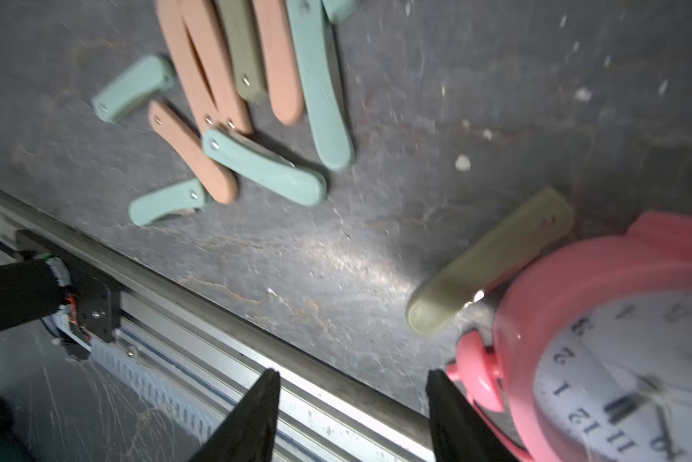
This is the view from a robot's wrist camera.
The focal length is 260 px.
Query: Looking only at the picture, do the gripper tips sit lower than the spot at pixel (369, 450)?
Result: No.
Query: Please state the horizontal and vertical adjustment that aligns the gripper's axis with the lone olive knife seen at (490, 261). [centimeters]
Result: Right by 7.2 cm and up by 1.2 cm.
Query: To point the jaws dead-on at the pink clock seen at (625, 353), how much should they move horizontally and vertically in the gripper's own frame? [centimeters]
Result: Right by 10.4 cm and up by 0.4 cm.
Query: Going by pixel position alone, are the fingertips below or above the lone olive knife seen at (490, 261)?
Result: Below.
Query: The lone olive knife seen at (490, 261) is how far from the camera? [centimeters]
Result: Approx. 14.1 cm.
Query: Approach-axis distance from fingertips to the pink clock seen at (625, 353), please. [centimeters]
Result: Approx. 0.9 cm.
